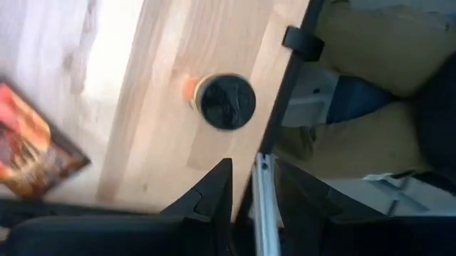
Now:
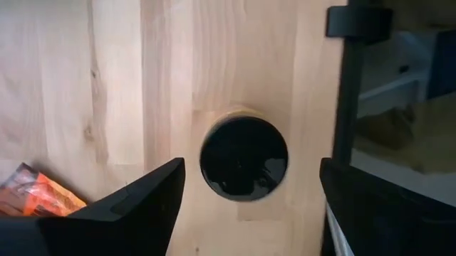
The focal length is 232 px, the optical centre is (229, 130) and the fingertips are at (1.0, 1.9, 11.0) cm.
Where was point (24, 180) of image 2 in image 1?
out of view
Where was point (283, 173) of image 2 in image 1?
[250, 116]
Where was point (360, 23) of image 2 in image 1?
[304, 44]
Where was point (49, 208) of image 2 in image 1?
[8, 121]
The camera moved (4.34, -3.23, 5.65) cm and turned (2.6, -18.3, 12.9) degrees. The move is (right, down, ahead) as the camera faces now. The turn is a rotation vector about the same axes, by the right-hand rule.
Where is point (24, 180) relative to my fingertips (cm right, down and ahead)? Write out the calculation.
In image 1: out of view, so can't triangulate
Estimated depth ≈ 21.9 cm
Right of the camera ≈ -19.7 cm
Down from the camera ≈ 4.8 cm
Offset = (right, down, depth) − fingertips = (-19.7, 4.8, 21.9) − (1.0, 1.9, 11.0) = (-20.7, 2.9, 10.9) cm
Between the fingers? no
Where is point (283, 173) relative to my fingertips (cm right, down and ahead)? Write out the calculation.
In image 1: (250, 116)
Lens distortion: small
Without the rotation = (250, 116) rotated by (-2.6, 18.3, -12.9) degrees = (326, 112)
Parallax in y = 112 − 173 = -61 px
Pixels from centre = 112 − 130 = -18 px
Depth = (focal length × move down − pixels from centre × move ahead) / parallax = (232 × (-3.23) − (-18) × 5.65) / (-61) = (-749.36 − (-101.7)) / (-61) = -647.66 / (-61) = 10.6 cm
Right of the camera = (x − centre x) × depth / focal length = (283 − 229) × 10.6 / 232 = 2.5 cm
Down from the camera = (y − centre y) × depth / focal length = (173 − 130) × 10.6 / 232 = 2.0 cm
Offset = (right, down, depth) − fingertips = (2.5, 2.0, 10.6) − (1.0, 1.9, 11.0) = (1.5, 0.1, -0.4) cm
Between the fingers? yes
